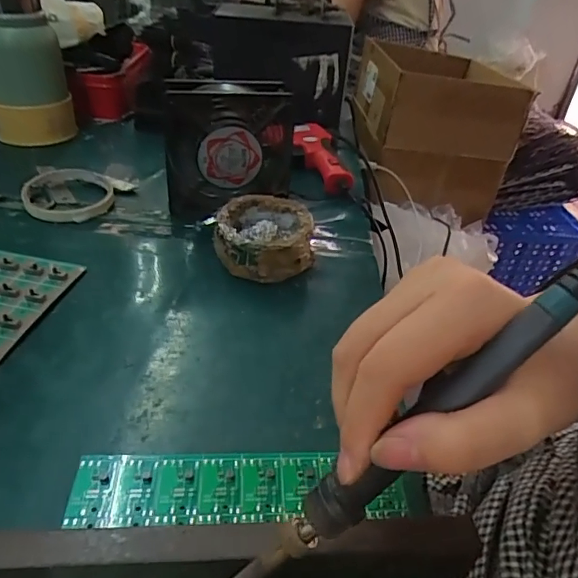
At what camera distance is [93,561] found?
192 mm

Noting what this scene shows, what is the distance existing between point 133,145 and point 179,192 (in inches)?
6.77

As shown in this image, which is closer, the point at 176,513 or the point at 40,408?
the point at 176,513

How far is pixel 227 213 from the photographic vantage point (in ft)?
1.389

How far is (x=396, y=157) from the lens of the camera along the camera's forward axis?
3.016 feet

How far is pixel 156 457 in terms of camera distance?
26.0cm

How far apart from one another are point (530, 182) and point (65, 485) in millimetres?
1214

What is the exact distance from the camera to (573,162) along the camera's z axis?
1.195 m

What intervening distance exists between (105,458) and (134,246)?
222 mm

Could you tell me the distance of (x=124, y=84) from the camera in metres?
0.645

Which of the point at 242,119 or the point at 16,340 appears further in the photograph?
the point at 242,119

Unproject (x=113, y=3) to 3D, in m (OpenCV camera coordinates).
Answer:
(-0.471, -0.766, 1.313)

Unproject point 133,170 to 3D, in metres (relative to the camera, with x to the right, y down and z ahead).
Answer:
(-0.183, -0.139, 0.573)

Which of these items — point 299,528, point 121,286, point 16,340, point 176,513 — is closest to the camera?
point 299,528

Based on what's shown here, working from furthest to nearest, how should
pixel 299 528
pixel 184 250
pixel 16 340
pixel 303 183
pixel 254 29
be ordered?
1. pixel 254 29
2. pixel 303 183
3. pixel 184 250
4. pixel 16 340
5. pixel 299 528

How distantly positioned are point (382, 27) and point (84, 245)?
3.856ft

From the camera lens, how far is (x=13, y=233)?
43.4 cm

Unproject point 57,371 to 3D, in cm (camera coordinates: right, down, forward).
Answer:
(-15.1, 5.4, 31.9)

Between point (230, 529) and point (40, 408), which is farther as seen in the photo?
point (40, 408)

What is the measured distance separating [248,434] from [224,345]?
0.076m

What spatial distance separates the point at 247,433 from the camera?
0.293 m

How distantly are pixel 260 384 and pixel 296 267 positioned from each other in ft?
0.407

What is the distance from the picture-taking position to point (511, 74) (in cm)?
250.4
